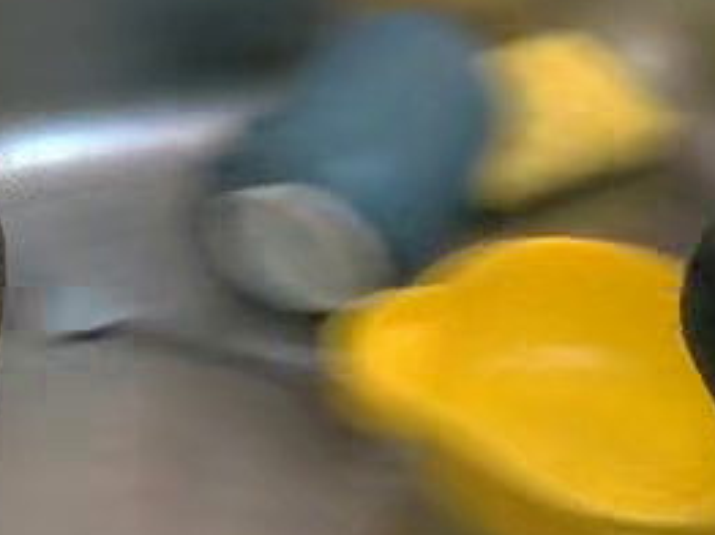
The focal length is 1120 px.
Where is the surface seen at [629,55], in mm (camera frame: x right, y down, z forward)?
(118, -93, 485)

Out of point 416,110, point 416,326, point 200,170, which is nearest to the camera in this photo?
point 416,326

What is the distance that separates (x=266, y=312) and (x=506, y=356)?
8.6cm

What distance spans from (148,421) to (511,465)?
0.401ft

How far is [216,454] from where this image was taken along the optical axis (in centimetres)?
33.7

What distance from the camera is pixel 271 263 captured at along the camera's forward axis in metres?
0.358

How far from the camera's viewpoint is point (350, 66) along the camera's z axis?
0.369 meters

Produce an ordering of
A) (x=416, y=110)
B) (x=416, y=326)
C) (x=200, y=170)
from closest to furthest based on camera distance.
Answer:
(x=416, y=326) → (x=416, y=110) → (x=200, y=170)

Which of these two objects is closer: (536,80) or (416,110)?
(416,110)

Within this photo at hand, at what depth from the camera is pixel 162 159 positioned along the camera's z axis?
16.36 inches

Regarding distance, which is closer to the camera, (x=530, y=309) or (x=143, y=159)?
(x=530, y=309)

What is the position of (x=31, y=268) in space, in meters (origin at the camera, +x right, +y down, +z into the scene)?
(-0.112, 0.000, 0.374)

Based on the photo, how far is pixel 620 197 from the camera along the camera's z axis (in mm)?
456

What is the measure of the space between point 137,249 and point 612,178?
19.8 cm

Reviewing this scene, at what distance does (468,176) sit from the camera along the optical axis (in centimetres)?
36.5

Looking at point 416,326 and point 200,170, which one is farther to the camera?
point 200,170

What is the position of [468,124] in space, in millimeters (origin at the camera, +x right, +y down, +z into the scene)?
(36, -48, 365)

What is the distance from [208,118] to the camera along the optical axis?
0.422 metres

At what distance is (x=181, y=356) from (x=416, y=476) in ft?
0.278

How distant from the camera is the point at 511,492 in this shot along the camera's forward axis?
276mm

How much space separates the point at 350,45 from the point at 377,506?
15.3 cm

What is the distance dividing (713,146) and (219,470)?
0.841 feet

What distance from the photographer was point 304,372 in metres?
0.363
